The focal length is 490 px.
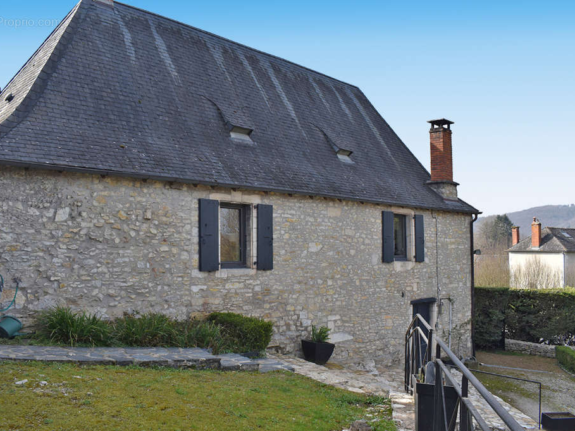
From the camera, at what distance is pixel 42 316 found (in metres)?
7.01

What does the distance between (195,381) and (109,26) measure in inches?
305

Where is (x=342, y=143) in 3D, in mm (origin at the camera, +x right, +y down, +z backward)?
(1450, -1896, -13090)

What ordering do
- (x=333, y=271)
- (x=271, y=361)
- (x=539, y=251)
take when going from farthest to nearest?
(x=539, y=251) > (x=333, y=271) > (x=271, y=361)

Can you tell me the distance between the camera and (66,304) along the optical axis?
7306 millimetres

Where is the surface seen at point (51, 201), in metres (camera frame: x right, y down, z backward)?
(-3.53, -0.21, -7.30)

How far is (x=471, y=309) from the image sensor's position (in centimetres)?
1543

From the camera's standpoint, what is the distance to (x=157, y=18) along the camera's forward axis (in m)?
11.5

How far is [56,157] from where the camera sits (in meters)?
7.24

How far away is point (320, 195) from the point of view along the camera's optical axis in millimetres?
10389

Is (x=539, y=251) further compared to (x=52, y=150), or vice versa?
(x=539, y=251)

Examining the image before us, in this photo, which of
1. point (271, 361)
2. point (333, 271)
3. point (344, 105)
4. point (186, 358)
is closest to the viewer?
point (186, 358)

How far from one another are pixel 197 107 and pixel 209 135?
0.85m

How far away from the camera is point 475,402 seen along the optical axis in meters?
8.20

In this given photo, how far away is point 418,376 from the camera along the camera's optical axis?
551cm

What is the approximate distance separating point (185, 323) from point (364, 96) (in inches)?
446

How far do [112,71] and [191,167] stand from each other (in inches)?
102

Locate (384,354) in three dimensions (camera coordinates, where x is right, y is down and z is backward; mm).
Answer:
(2334, 3352, -11996)

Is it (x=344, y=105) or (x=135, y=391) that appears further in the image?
(x=344, y=105)

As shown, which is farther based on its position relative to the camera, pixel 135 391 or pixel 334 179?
pixel 334 179

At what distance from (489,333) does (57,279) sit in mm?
14567

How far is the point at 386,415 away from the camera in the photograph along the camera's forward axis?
5.49 m

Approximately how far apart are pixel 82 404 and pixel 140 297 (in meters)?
3.52
